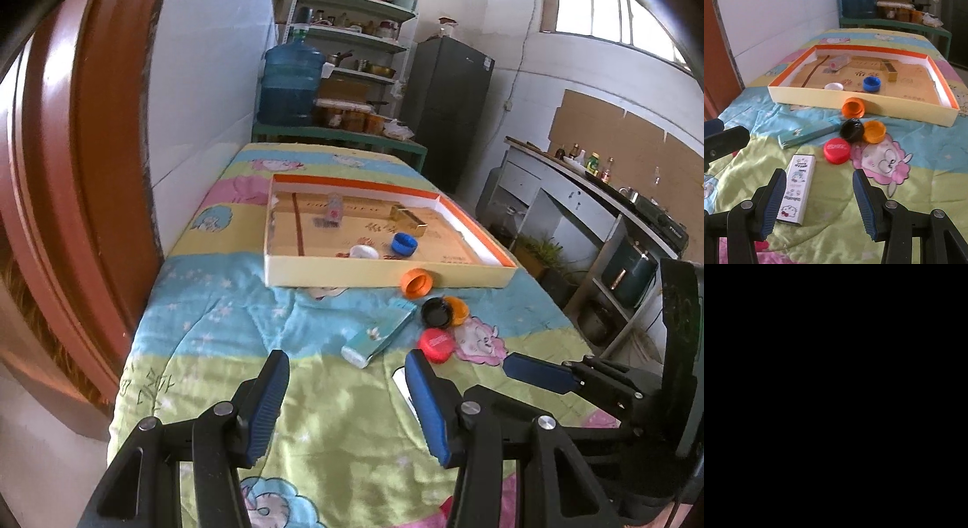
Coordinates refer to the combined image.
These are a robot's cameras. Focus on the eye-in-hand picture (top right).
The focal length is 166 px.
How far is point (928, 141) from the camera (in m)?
0.179
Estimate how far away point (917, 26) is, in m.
0.792
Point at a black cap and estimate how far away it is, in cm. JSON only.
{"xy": [852, 130], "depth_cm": 19.1}
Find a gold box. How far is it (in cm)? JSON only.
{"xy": [890, 71], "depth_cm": 27.1}
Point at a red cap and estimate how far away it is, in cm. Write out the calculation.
Pixel: (837, 151)
Edges: (823, 151), (850, 151)
Apparent size = 850 - 823 = 27 px
Actual size ≈ 3.0 cm
Depth = focal length * actual size / apparent size = 166 * 3.0 / 27 = 18.4 cm
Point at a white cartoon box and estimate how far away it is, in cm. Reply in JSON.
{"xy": [797, 187], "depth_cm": 15.2}
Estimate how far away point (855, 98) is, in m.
0.214
